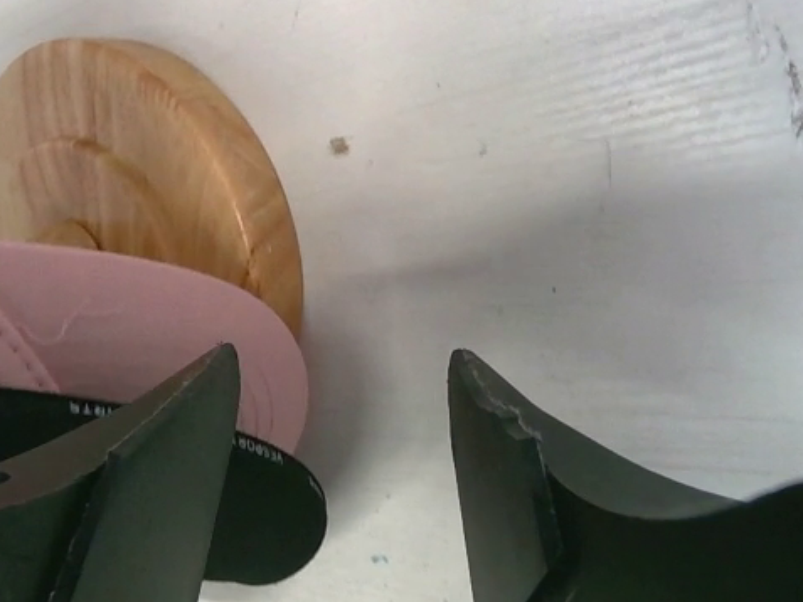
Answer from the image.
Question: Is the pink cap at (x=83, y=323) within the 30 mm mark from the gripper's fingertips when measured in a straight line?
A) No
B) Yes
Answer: A)

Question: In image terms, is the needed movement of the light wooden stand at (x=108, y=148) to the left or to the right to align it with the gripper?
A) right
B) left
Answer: A)

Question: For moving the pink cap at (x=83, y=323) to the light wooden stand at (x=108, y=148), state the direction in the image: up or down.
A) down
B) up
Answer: B)

